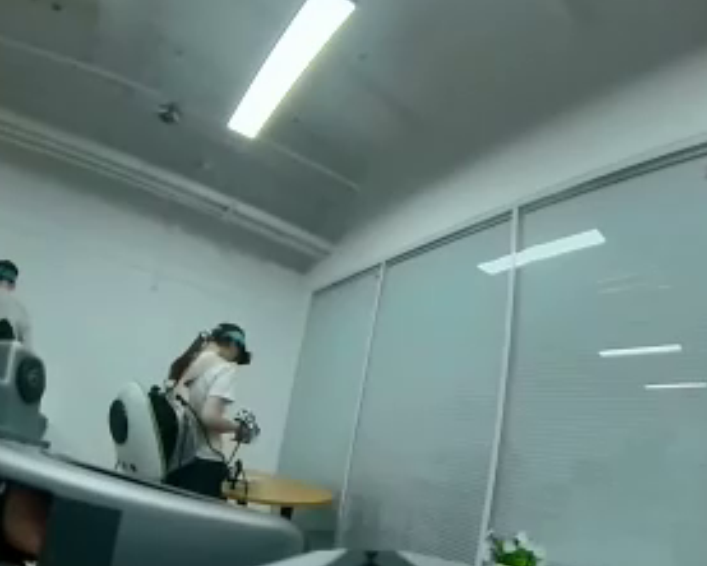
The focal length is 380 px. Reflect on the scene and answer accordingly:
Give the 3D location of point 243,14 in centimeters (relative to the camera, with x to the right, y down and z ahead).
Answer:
(-81.3, -202.2, 264.5)

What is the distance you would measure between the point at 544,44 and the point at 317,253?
2.572 metres

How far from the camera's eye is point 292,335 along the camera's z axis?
3.718 metres

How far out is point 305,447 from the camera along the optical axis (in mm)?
2894

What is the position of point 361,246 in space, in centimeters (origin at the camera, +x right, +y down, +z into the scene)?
(6.4, -31.7, 331.1)

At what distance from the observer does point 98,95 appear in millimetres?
3230

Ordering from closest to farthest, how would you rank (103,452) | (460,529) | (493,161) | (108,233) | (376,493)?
(460,529) < (376,493) < (493,161) < (103,452) < (108,233)

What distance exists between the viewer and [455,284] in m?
2.189

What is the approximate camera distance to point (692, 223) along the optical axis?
118.6cm

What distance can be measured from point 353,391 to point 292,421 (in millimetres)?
940

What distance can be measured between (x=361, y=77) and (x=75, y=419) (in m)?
3.557

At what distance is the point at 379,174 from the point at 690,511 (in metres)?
3.356

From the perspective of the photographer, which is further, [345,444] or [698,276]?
[345,444]

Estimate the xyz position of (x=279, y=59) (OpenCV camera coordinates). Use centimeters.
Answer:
(-40.3, -122.5, 202.1)

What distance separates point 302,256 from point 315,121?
135.2cm

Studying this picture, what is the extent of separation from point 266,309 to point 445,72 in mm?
2558

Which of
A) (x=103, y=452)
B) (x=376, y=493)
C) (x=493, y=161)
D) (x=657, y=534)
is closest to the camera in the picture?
(x=657, y=534)

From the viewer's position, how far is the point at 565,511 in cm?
115.4

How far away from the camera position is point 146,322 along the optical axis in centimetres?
316.1

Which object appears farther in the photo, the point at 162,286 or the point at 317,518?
the point at 162,286

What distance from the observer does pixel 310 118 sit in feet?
11.539

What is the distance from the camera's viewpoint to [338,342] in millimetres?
3066

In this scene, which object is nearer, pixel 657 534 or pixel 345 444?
pixel 657 534
